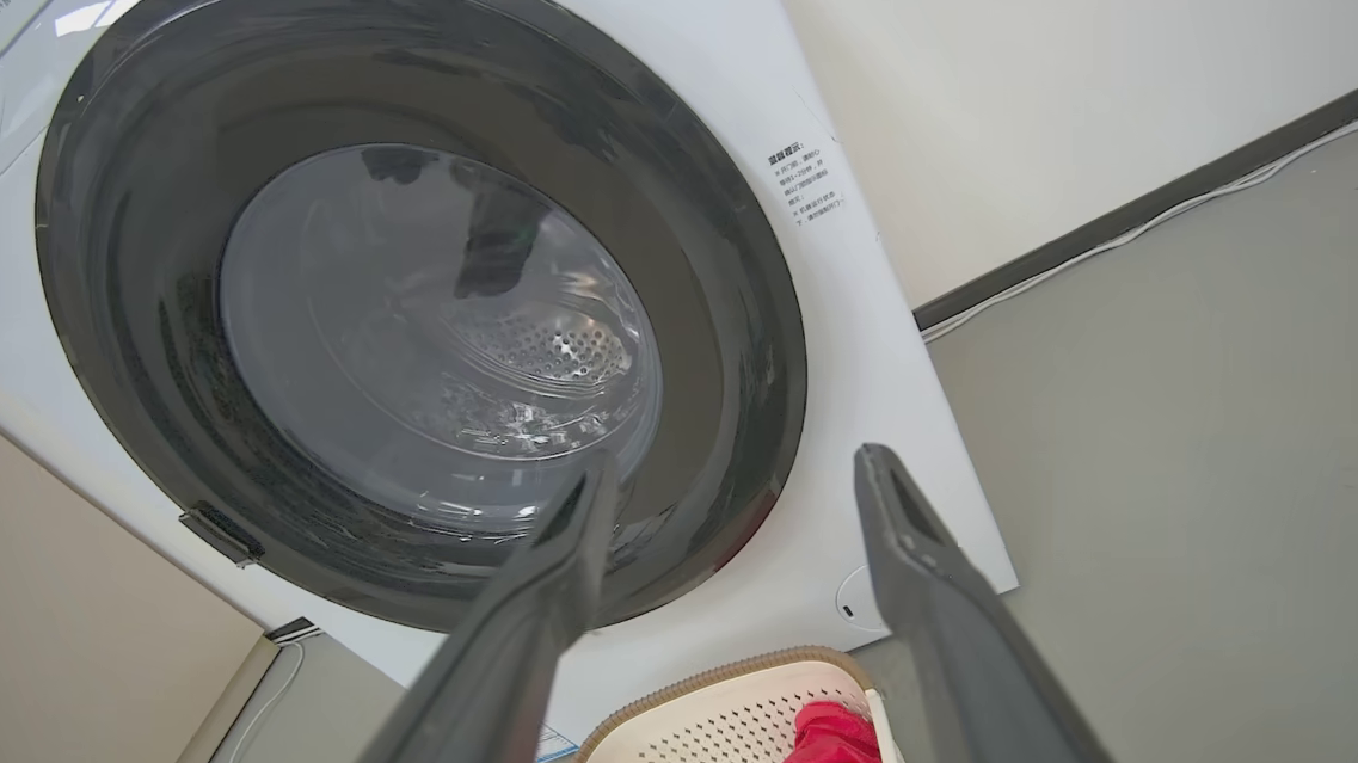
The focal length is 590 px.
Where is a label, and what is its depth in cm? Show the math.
Pixel: (805, 184)
Opposite edges: (788, 146), (822, 215)
Size in the image = √((822 - 788)² + (215 - 146)²) = 77 px
True size ≈ 4.6 cm
Depth = focal length · true size / size in the image = 590 · 4.6 / 77 = 35.2 cm
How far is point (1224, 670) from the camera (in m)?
0.42
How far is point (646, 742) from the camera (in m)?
0.51
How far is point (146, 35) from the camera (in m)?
0.27
